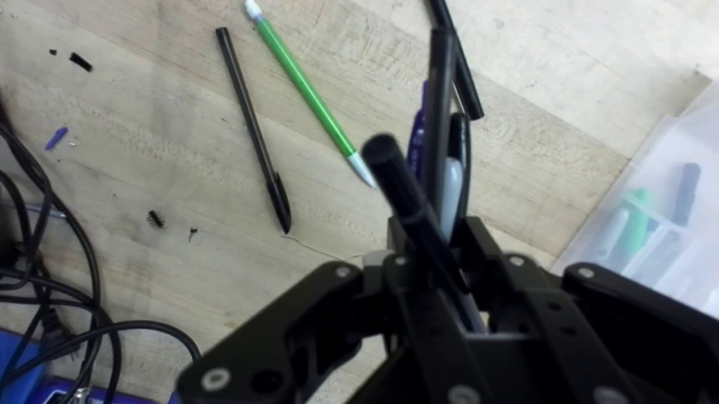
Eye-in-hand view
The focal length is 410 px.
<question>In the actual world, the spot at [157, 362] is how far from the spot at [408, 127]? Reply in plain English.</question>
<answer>As the crow flies, the spot at [157, 362] to the spot at [408, 127] is 30.6 cm.</answer>
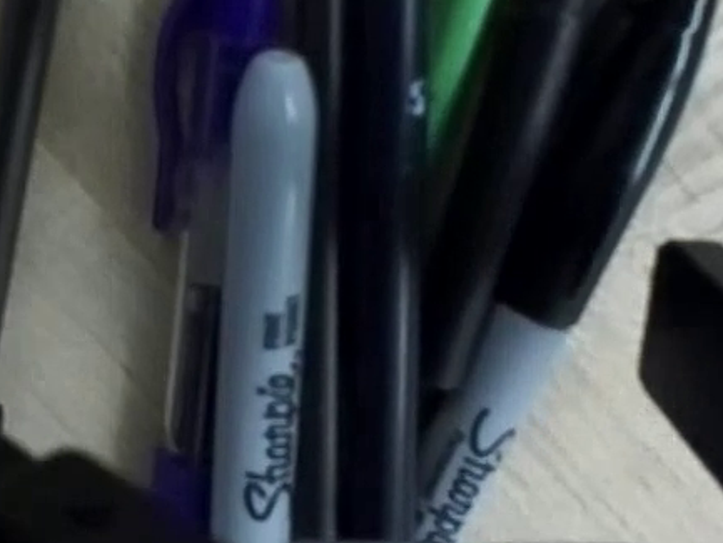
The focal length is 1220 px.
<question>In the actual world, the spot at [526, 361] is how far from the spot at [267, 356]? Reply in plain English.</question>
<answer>As the crow flies, the spot at [526, 361] to the spot at [267, 356] is 3.9 cm.</answer>
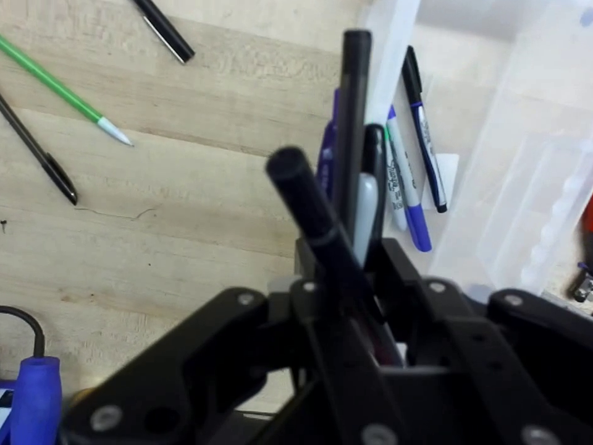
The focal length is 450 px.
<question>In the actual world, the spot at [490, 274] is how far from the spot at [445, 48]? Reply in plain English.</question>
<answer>As the crow flies, the spot at [490, 274] to the spot at [445, 48] is 17.6 cm.</answer>
